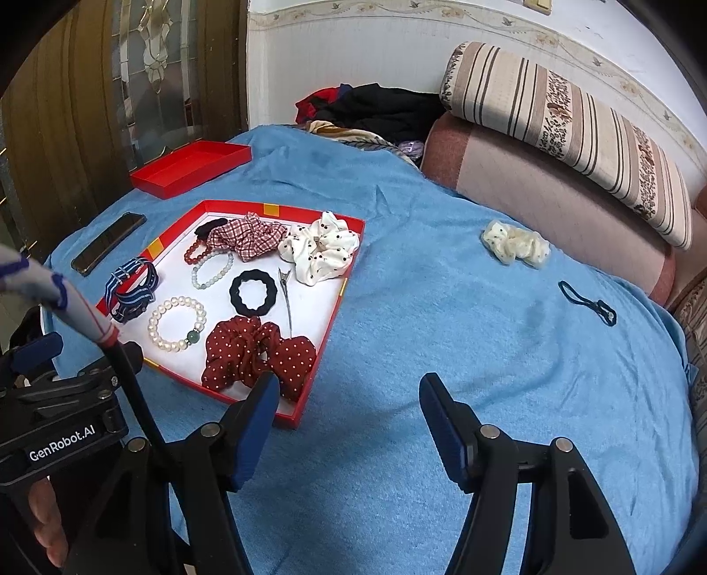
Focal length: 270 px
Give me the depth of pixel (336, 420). 8.0 inches or so.
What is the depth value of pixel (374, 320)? 10.8 inches, roughly.
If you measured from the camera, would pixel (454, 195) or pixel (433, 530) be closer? Pixel (433, 530).
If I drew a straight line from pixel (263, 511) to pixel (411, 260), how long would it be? About 12.5 inches apart.
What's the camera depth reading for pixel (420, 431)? Roughly 7.9 inches.
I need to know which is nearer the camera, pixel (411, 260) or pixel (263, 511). The closer one is pixel (263, 511).
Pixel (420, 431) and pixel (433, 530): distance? ~3.4 inches
